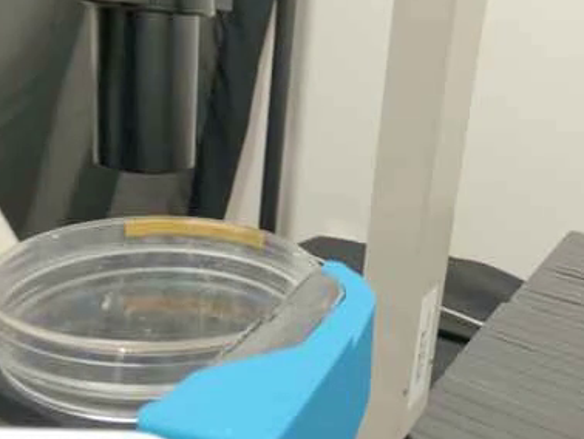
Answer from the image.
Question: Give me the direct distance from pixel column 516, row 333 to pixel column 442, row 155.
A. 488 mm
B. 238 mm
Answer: B

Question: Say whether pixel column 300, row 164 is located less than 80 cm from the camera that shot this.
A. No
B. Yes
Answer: A

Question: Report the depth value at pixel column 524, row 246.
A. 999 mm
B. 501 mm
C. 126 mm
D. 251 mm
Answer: A

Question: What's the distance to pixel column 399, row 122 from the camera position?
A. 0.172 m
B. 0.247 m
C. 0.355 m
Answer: B

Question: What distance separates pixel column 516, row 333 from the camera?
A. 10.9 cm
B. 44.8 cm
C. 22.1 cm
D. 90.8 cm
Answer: B

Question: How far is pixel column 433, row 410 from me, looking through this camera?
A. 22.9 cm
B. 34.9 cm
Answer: B

